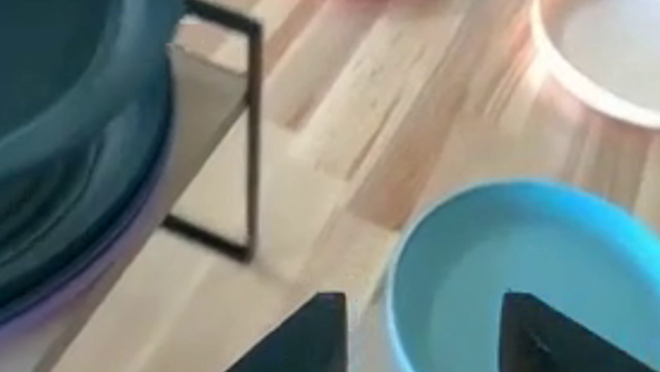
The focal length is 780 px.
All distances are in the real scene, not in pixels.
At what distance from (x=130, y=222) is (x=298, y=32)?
356 mm

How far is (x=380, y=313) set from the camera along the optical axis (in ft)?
1.462

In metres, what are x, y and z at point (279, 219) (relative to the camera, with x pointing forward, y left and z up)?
(0.480, 0.030, -0.021)

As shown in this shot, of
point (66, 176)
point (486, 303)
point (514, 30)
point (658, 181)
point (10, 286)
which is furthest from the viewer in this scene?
point (514, 30)

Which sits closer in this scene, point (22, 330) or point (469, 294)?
point (22, 330)

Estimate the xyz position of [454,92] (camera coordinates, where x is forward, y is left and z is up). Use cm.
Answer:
(56.3, -9.1, 6.8)

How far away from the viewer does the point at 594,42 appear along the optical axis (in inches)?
24.03

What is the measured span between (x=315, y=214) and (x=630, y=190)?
21.6 cm

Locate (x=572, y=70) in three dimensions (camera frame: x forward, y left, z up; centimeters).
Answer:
(56.5, -17.9, 8.5)

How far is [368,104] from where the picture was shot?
54.7cm

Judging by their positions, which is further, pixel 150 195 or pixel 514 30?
pixel 514 30

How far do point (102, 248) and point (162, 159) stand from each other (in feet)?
0.128

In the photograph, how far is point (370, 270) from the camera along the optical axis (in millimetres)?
462

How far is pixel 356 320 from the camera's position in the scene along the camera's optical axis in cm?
44.1

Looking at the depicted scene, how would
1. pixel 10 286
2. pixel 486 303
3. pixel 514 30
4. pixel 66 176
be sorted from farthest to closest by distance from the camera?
pixel 514 30 → pixel 486 303 → pixel 66 176 → pixel 10 286

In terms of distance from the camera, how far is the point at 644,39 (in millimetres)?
617

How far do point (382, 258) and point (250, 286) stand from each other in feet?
0.267

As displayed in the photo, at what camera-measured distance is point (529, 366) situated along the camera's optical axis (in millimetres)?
89

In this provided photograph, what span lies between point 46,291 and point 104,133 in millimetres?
61

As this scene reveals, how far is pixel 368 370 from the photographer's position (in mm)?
422

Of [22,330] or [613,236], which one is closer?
[22,330]

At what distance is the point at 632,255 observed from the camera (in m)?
0.479

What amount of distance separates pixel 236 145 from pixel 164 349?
0.491ft
